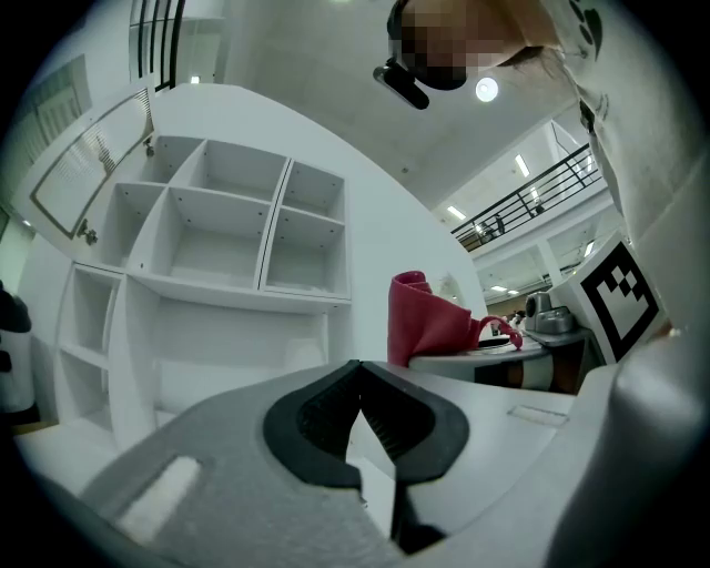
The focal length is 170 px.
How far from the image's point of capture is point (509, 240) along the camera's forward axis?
9.077ft

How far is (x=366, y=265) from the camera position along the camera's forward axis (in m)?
0.92

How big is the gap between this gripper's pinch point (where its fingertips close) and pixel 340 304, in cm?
41.3

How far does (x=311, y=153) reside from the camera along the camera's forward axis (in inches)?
40.89

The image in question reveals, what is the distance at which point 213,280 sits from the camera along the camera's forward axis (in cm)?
52.1

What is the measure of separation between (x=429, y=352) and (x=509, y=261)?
4.47 metres

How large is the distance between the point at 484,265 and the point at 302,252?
411.4 centimetres

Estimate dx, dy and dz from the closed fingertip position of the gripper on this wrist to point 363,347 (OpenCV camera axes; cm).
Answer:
(2.0, 25.4, 63.9)

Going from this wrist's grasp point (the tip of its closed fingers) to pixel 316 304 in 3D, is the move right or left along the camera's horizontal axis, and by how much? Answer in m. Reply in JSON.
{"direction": "left", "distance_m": 0.135}

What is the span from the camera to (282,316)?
2.036ft

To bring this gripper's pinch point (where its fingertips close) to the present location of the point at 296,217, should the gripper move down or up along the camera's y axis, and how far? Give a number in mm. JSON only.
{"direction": "up", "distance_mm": 287}

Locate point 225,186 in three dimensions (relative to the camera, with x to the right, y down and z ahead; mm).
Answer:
(-647, -470, 632)

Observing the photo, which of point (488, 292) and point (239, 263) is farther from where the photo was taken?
point (488, 292)

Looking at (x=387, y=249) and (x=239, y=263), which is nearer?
(x=239, y=263)

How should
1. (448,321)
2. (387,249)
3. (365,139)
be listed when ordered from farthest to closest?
(365,139)
(387,249)
(448,321)

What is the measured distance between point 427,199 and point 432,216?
330.1 centimetres

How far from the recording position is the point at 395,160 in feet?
12.67

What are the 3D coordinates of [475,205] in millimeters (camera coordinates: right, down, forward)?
(3754, -2436, 4413)

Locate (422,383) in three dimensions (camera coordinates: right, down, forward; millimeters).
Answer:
(33, 52, 75)

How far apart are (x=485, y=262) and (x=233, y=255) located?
4.42 m

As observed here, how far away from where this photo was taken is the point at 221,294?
1.245ft

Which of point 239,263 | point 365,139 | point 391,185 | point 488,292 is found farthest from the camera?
point 488,292

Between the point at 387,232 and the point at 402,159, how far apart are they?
4126 mm

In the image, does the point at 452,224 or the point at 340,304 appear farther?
the point at 452,224

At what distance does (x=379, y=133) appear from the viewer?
10.668 feet

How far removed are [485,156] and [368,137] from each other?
286.9 cm

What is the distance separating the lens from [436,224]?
1622mm
